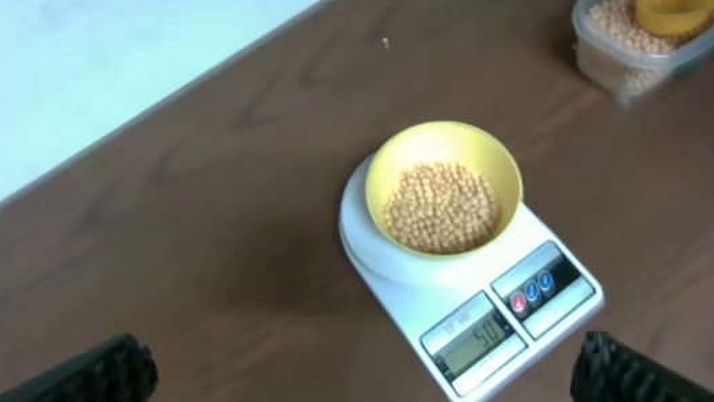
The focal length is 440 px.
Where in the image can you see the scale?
(486, 329)

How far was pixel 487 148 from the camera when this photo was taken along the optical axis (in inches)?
14.04

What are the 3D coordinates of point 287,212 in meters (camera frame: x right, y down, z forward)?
(-0.070, 0.012, 0.447)

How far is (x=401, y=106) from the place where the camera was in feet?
1.596

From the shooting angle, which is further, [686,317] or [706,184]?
[706,184]

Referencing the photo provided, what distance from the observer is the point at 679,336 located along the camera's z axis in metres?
0.337

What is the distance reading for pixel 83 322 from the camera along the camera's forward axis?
1.399ft

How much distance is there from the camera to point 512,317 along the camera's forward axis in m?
0.346

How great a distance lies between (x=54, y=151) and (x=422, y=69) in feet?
1.426

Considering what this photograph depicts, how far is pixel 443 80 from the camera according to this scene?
0.495m

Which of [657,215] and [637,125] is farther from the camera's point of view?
[637,125]

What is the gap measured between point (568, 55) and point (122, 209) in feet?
1.700

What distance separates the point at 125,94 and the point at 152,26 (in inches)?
3.44

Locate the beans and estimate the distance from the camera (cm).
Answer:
(439, 207), 36.9 cm

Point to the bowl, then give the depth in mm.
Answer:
(443, 144), 380 mm

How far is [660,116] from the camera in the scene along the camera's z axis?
43.1cm

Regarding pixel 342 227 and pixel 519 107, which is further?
pixel 519 107

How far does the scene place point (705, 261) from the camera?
36.0 centimetres

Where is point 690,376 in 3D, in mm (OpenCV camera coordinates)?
(252, 133, 322)

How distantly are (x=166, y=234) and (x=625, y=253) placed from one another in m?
0.437
